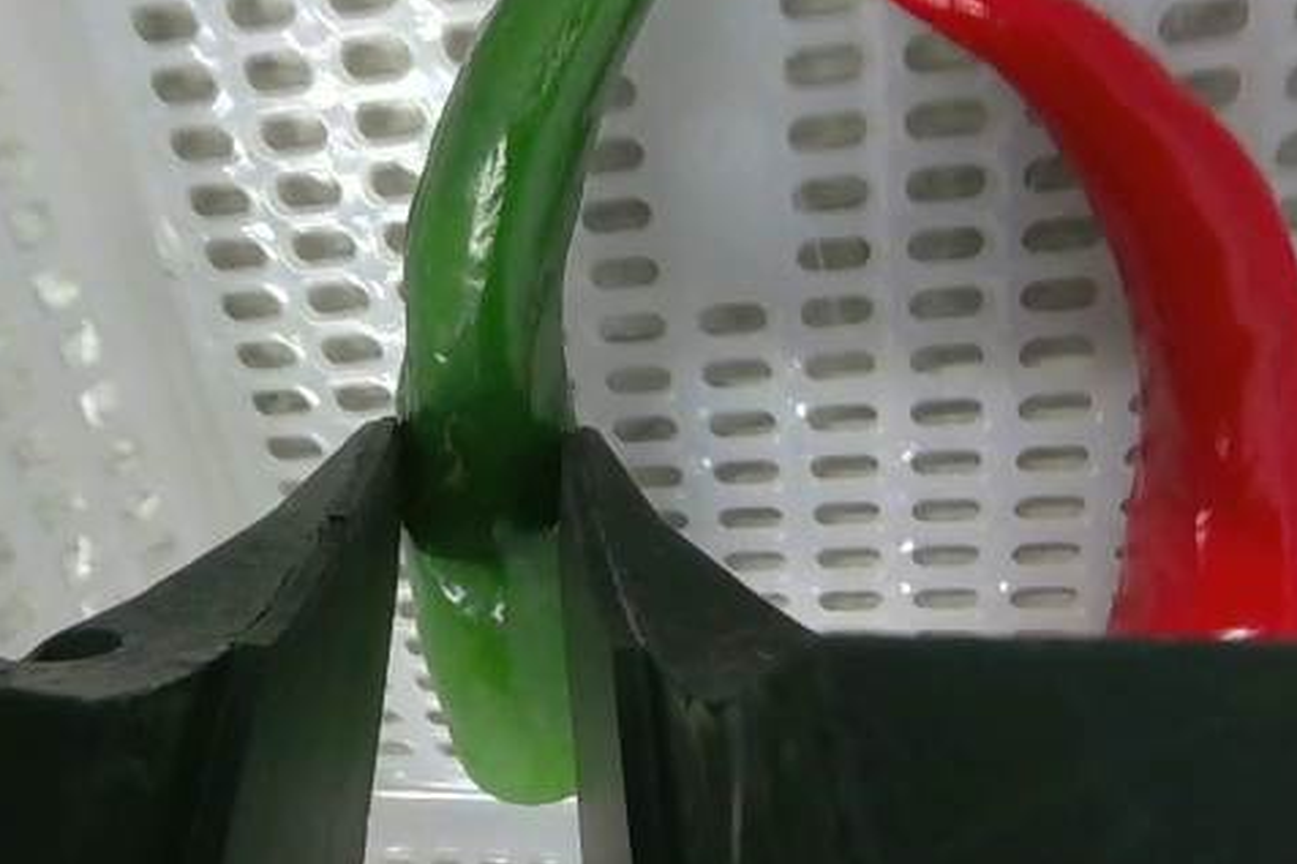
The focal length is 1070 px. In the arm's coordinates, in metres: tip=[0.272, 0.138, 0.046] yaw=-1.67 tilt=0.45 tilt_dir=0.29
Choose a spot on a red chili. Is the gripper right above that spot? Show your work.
Red chili: at (1238, 494)
Going straight down, the gripper lands at: (479, 451)
Gap right in the picture ~ 0.096 m
Gap up in the picture ~ 0.005 m (measured parallel to the ground, though from here the point appears below the landing spot)
Picture right, in the arm's axes = (cos(yaw), sin(yaw)) = (cos(-1.67), sin(-1.67)) = (-0.099, -0.995)
Picture up, in the arm's axes = (-sin(yaw), cos(yaw)) = (0.995, -0.099)
Move = gap right * picture right + gap up * picture up = 0.096 * (-0.099, -0.995) + 0.005 * (0.995, -0.099) = (-0.005, -0.096) m
Goal = tip + move = (0.272, 0.138) + (-0.005, -0.096) = (0.267, 0.042) m
Distance to move = sqrt((-0.005)**2 + (-0.096)**2) = 0.096 m
Lined up (within 0.02 m)? 0.096 >= 0.02, so no
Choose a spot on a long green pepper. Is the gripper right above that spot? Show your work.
Long green pepper: at (486, 407)
Going straight down, the gripper lands at: (479, 451)
Gap right in the picture ~ 0.003 m
Gap up in the picture ~ 0.013 m
Picture right, in the arm's axes = (cos(yaw), sin(yaw)) = (cos(-1.67), sin(-1.67)) = (-0.099, -0.995)
Picture up, in the arm's axes = (-sin(yaw), cos(yaw)) = (0.995, -0.099)
Move = gap right * picture right + gap up * picture up = 0.003 * (-0.099, -0.995) + 0.013 * (0.995, -0.099) = (0.013, -0.004) m
Goal = tip + move = (0.272, 0.138) + (0.013, -0.004) = (0.285, 0.134) m
Distance to move = sqrt(0.013**2 + (-0.004)**2) = 0.014 m
Lined up (within 0.02 m)? 0.014 < 0.02, so yes
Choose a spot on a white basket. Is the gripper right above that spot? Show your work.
White basket: at (34, 99)
Going straight down, the gripper lands at: (479, 451)
Gap right in the picture ~ -0.070 m
Gap up in the picture ~ 0.043 m
Picture right, in the arm's axes = (cos(yaw), sin(yaw)) = (cos(-1.67), sin(-1.67)) = (-0.099, -0.995)
Picture up, in the arm's axes = (-sin(yaw), cos(yaw)) = (0.995, -0.099)
Move = gap right * picture right + gap up * picture up = -0.070 * (-0.099, -0.995) + 0.043 * (0.995, -0.099) = (0.050, 0.065) m
Goal = tip + move = (0.272, 0.138) + (0.050, 0.065) = (0.322, 0.203) m
Distance to move = sqrt(0.050**2 + 0.065**2) = 0.082 m
Lined up (within 0.02 m)? 0.082 >= 0.02, so no
